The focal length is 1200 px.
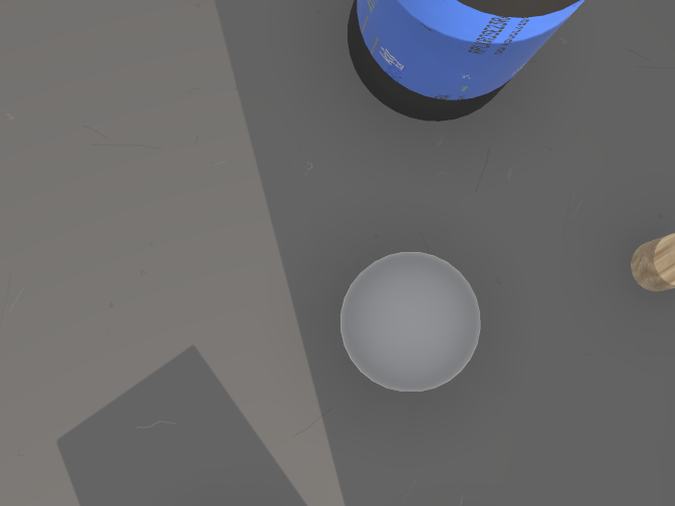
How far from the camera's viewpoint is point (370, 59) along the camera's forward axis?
1.612ft

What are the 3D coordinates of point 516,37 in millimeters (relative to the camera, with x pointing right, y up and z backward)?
(60, 72, -400)

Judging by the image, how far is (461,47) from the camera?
1.361ft

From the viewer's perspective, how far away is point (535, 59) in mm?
533

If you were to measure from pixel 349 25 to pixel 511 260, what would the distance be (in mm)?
124

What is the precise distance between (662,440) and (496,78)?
17.9 centimetres

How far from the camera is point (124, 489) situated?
1.628 feet

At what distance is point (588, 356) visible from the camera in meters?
0.520

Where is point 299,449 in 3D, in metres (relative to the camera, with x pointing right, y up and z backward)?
(-0.016, -0.082, -0.505)

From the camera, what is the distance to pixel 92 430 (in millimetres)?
498

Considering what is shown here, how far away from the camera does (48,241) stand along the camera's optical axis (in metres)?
0.505

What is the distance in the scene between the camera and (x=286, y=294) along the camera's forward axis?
511 mm

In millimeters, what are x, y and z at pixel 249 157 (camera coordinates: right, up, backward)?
(-38, 41, -516)

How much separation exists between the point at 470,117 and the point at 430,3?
141 mm

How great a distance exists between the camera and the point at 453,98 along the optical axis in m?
0.484

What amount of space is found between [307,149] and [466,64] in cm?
10.7

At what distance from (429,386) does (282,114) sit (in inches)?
5.32

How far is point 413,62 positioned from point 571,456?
0.186m
